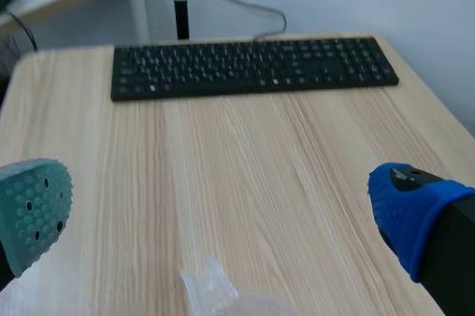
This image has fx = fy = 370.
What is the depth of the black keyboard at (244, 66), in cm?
55.8
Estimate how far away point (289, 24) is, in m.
0.736
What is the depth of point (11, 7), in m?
0.627
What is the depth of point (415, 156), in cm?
45.4
